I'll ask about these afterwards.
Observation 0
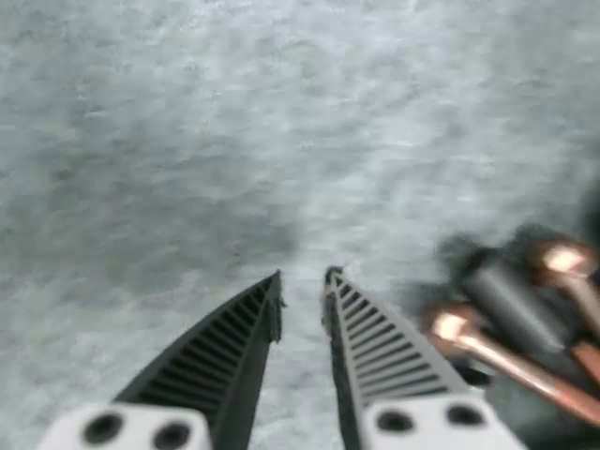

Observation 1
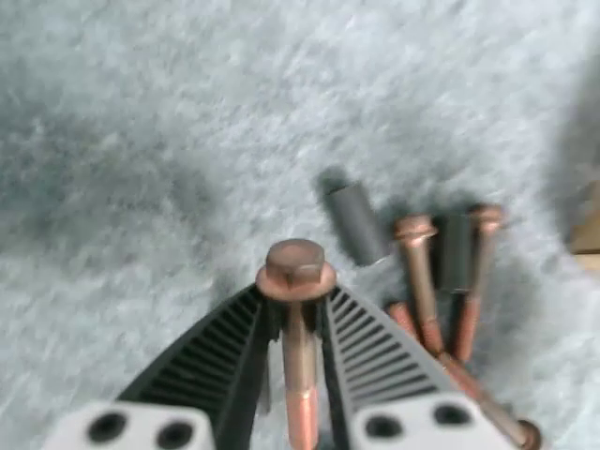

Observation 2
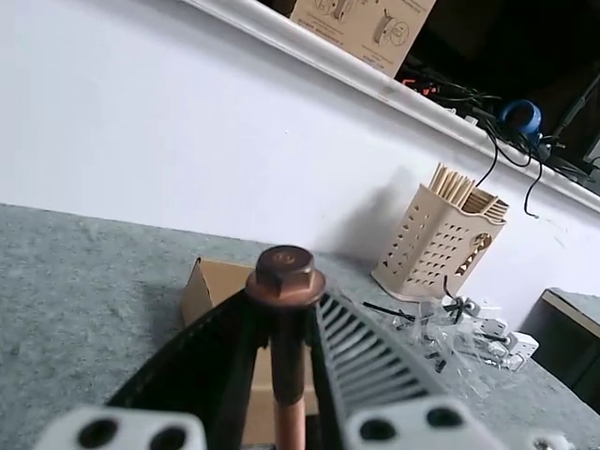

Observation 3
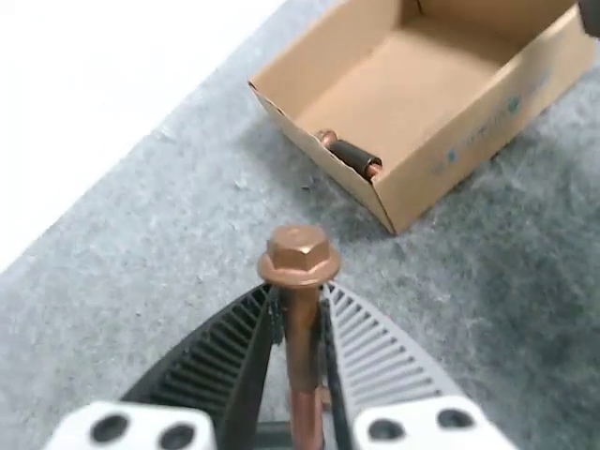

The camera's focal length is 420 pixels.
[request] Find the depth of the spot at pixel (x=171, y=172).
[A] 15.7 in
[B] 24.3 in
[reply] [A] 15.7 in
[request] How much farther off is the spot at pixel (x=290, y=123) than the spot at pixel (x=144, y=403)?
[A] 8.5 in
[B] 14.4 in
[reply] [A] 8.5 in
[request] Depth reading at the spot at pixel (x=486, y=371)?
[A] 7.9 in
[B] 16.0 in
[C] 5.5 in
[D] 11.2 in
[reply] [A] 7.9 in
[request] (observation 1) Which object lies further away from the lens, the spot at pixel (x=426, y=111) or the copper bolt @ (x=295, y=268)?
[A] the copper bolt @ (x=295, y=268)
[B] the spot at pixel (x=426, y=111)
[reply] [B] the spot at pixel (x=426, y=111)
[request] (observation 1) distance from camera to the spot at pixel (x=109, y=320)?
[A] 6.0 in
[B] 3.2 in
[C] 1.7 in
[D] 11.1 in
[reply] [A] 6.0 in
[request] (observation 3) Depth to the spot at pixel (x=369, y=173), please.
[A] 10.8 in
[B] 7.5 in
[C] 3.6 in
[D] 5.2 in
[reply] [A] 10.8 in
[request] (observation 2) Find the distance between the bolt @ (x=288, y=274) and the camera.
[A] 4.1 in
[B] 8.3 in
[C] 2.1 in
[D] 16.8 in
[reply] [A] 4.1 in
